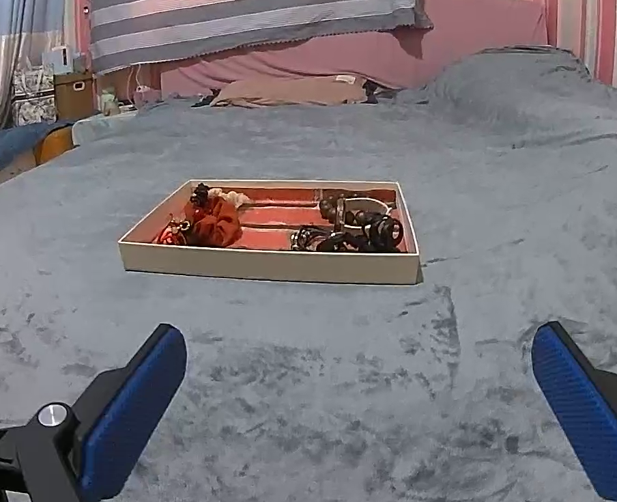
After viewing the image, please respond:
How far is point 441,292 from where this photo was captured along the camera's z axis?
0.401 meters

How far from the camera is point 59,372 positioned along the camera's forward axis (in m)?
0.299

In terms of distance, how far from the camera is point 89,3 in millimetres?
1877

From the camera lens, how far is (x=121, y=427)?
0.257ft

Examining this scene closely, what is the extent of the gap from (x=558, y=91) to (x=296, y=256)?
132.1 cm

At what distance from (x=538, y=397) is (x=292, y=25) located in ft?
6.387

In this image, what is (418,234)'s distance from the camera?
535 millimetres

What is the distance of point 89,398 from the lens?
0.079 m

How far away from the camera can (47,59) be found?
1.927m

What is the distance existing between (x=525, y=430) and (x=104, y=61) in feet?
7.811

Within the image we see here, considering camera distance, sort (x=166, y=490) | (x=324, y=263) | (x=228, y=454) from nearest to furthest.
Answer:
(x=166, y=490) < (x=228, y=454) < (x=324, y=263)

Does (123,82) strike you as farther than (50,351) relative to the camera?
Yes

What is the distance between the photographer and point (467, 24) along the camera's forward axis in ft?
5.707

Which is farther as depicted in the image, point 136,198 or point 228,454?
point 136,198

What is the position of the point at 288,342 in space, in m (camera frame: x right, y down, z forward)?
(-0.017, 0.076, 0.346)

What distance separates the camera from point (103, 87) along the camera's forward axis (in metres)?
2.109

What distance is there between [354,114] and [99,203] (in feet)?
3.111

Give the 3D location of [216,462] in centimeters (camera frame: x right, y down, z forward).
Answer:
(-6.1, 13.3, 23.9)

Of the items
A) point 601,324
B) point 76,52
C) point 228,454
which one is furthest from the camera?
point 76,52

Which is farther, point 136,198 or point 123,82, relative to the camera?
point 123,82

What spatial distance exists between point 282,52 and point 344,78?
13.22 inches

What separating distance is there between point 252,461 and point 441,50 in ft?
6.583

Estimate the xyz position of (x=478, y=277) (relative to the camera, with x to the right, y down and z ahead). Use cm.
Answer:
(17.5, 3.0, 41.4)
